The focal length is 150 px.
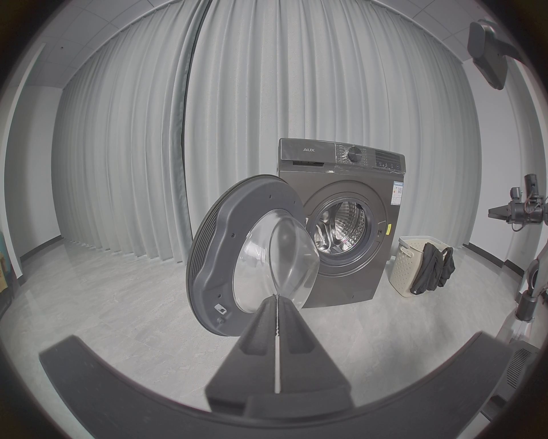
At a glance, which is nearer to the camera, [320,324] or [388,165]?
[388,165]

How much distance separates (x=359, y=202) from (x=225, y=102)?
103.3 cm

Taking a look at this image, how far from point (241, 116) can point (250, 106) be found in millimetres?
91

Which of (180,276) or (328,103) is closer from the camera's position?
(328,103)

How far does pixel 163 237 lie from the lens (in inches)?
43.44

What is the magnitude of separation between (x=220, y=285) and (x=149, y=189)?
3.879 feet

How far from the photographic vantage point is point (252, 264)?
293mm

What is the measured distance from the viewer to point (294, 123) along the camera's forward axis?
92.4 cm

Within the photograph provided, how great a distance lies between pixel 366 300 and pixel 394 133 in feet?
4.218

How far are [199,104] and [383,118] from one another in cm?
135.1

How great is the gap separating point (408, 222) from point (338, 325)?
3.652ft

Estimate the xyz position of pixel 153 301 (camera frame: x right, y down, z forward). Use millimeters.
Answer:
(-765, 522, 706)

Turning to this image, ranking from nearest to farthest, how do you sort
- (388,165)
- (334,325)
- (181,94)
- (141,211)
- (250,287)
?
1. (250,287)
2. (388,165)
3. (334,325)
4. (181,94)
5. (141,211)

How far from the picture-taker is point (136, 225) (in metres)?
1.074

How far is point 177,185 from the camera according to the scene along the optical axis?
0.951m

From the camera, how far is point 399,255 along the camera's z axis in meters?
0.806

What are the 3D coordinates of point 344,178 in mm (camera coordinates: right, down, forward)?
(287, -164, 550)

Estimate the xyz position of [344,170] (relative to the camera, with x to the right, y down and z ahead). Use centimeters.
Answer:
(28.0, -19.4, 53.9)

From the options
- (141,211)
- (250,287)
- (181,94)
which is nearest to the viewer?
(250,287)

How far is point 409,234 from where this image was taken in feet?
3.471

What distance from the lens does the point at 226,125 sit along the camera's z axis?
88.0cm

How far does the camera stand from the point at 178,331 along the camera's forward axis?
55.4 centimetres

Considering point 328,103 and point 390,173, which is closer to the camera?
point 390,173
